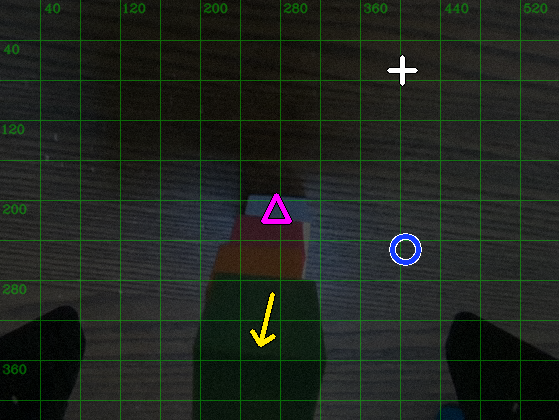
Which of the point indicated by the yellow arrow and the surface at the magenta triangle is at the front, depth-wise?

the point indicated by the yellow arrow

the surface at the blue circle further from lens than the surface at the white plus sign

yes

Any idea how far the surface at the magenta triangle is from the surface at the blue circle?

roughly 6.6 cm

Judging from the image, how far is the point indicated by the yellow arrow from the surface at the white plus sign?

roughly 12.2 cm

